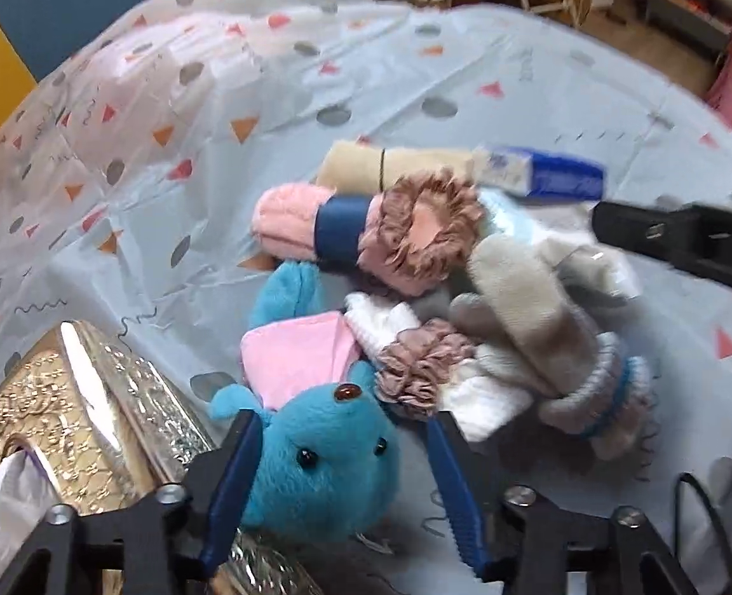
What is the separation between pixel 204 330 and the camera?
242 millimetres

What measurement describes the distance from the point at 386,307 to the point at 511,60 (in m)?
0.330

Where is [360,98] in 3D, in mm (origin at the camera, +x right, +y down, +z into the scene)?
(-3, -186, 333)

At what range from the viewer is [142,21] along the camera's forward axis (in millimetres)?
453

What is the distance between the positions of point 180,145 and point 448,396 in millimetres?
330

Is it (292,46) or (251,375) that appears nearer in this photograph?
(251,375)

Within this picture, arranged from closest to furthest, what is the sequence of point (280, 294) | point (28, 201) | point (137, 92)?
point (280, 294) < point (137, 92) < point (28, 201)

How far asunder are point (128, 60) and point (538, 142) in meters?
0.491

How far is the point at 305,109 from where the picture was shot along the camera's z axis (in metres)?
0.332

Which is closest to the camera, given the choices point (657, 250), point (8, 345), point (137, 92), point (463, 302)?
point (657, 250)

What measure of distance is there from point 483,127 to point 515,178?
0.124 m

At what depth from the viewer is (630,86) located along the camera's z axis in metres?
0.314

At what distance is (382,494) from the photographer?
0.478 feet

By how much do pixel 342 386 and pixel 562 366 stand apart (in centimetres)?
9.6

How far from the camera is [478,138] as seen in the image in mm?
293

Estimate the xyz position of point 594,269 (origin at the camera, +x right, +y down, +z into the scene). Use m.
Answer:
(0.131, -0.017, 0.197)

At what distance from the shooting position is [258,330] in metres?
0.205

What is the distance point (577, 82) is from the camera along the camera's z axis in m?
0.319

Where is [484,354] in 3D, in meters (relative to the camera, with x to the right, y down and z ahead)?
(0.054, 0.026, 0.172)

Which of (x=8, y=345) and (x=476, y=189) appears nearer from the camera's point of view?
(x=476, y=189)

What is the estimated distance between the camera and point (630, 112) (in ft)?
0.963

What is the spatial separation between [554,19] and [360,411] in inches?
79.39

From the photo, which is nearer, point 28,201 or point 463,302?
point 463,302
